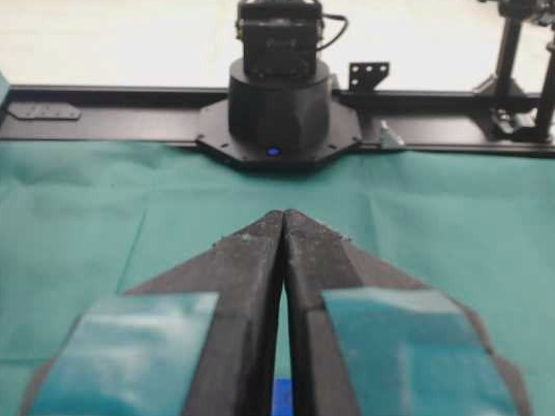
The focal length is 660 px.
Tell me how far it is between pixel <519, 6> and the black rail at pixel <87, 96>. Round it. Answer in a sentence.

The black rail at pixel <87, 96> lies at a distance from pixel <519, 6> of about 60 centimetres.

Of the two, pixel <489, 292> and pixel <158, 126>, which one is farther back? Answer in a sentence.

Between pixel <158, 126> and pixel <489, 292>, the one that lies farther from the camera is pixel <158, 126>.

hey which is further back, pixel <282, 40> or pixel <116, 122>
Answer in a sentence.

Between pixel <282, 40> and pixel <116, 122>, the more distant from the lens is pixel <116, 122>.

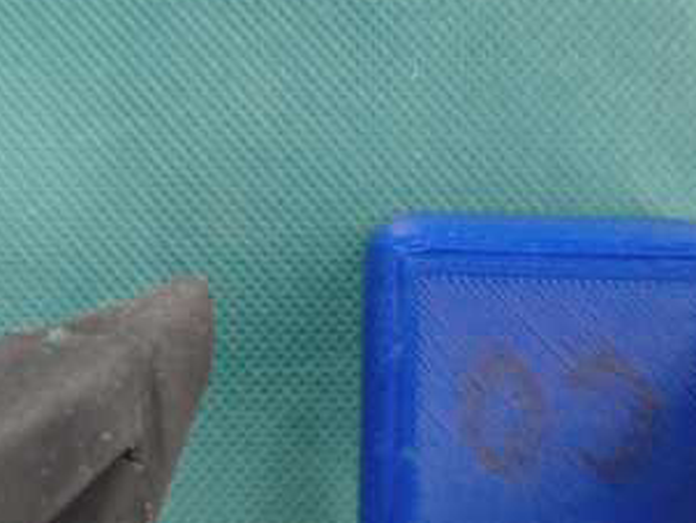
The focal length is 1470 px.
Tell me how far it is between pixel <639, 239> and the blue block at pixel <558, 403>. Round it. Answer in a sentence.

The blue block at pixel <558, 403> lies at a distance from pixel <639, 239> of about 2 centimetres.

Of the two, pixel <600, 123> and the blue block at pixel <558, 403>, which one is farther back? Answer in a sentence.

Between the blue block at pixel <558, 403> and pixel <600, 123>, the one that lies farther from the camera is pixel <600, 123>.

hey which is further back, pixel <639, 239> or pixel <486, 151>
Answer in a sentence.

Between pixel <639, 239> and pixel <486, 151>, the more distant from the lens is pixel <486, 151>.

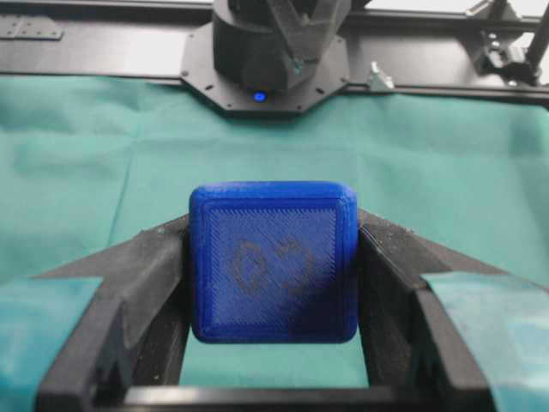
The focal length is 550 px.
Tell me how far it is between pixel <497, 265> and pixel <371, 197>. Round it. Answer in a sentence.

Pixel <371, 197> lies at a distance from pixel <497, 265> of about 13 centimetres.

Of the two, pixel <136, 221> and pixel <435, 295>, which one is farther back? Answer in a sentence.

Between pixel <435, 295> and pixel <136, 221>, the one that lies farther from the camera is pixel <136, 221>.

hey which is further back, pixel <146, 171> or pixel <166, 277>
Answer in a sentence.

Between pixel <146, 171> and pixel <166, 277>, the more distant from the lens is pixel <146, 171>.

